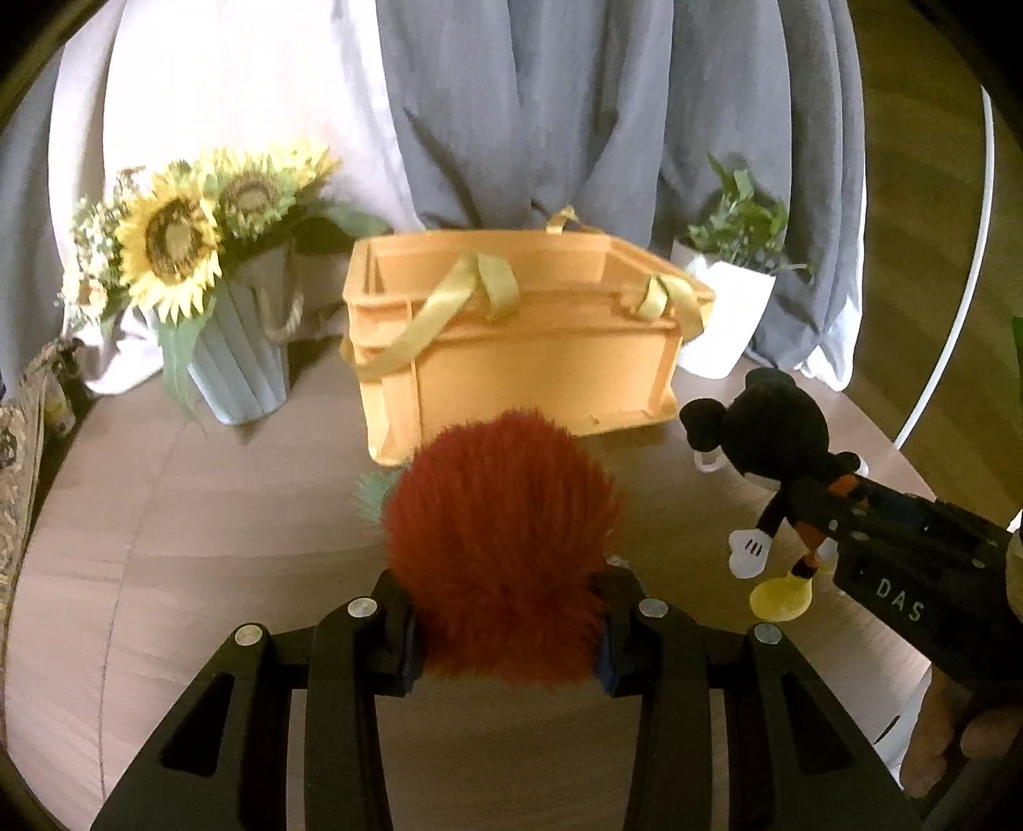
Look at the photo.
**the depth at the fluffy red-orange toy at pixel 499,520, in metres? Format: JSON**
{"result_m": 0.084}

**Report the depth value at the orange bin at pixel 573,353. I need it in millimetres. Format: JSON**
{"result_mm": 289}

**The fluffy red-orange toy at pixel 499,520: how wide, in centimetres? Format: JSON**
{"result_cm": 5.4}

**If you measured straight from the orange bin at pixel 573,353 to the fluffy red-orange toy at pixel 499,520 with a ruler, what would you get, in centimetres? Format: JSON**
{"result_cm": 22.6}

